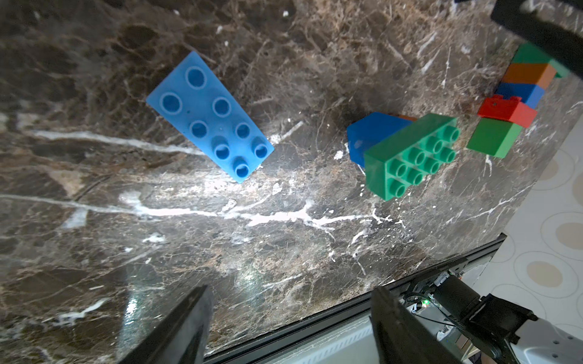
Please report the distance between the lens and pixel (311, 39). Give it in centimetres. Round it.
It's about 13 cm away.

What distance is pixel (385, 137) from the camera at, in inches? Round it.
6 in, roughly.

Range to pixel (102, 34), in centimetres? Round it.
9 cm from the camera.

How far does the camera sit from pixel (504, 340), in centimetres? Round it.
Looks like 32 cm.

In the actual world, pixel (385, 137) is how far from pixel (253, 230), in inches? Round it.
roughly 5 in

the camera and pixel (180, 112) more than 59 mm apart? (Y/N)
Y

